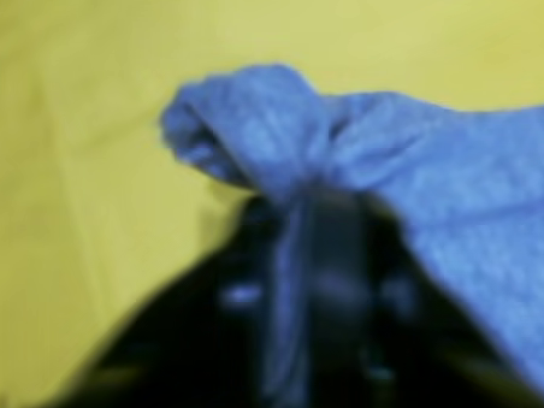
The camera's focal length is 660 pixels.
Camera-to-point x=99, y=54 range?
0.309 m
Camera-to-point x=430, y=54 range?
0.272 m
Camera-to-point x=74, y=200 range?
0.280 m
